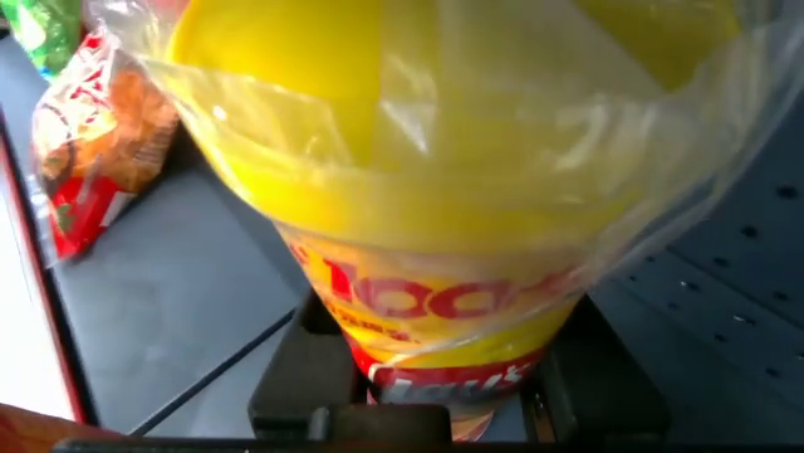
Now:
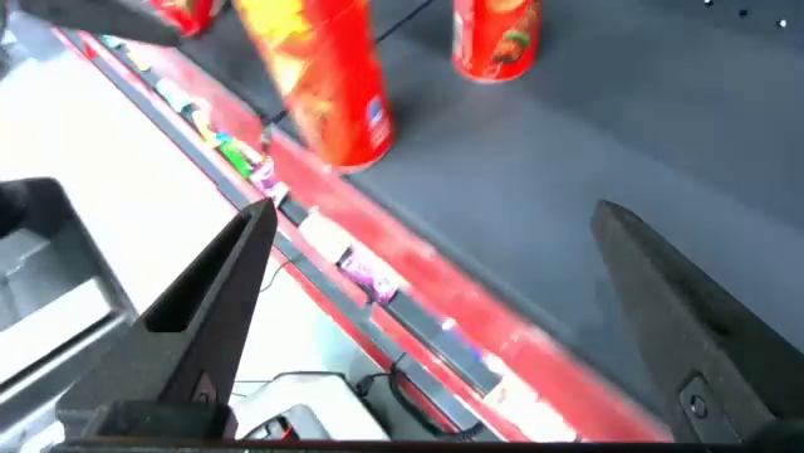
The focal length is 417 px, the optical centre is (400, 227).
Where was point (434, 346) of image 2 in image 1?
out of view
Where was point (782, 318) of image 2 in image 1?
out of view
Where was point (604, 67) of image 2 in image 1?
out of view
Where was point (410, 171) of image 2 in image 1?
out of view
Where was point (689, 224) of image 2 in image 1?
out of view
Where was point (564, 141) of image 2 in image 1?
out of view
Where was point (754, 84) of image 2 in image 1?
out of view
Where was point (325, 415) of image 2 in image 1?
out of view
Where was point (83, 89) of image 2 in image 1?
hidden
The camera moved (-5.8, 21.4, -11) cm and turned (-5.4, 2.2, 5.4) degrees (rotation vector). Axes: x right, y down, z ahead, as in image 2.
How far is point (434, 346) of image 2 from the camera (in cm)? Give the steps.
In image 1: out of view, so can't triangulate
Estimated depth ≈ 64.1 cm
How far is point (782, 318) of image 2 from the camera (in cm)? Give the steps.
In image 1: out of view, so can't triangulate
Estimated depth ≈ 21.6 cm
